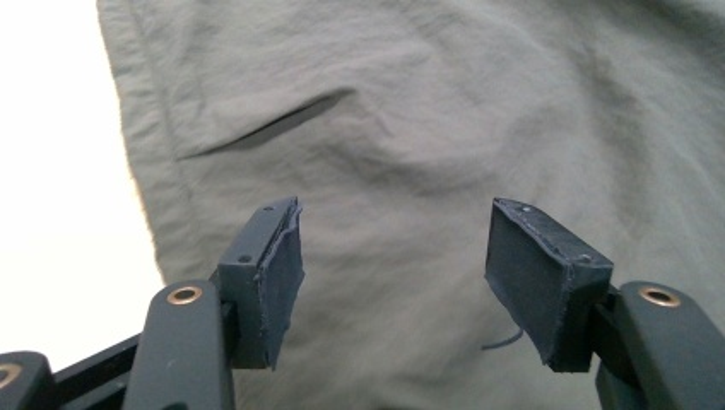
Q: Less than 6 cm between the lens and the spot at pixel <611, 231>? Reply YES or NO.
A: NO
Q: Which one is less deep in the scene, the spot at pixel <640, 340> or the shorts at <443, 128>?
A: spot at pixel <640, 340>
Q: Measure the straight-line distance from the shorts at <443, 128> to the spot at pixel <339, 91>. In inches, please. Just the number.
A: 2.0
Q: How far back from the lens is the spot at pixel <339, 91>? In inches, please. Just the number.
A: 6.6
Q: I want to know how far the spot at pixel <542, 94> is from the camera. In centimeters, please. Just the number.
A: 18.2
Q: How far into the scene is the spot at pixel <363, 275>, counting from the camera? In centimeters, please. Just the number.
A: 13.3
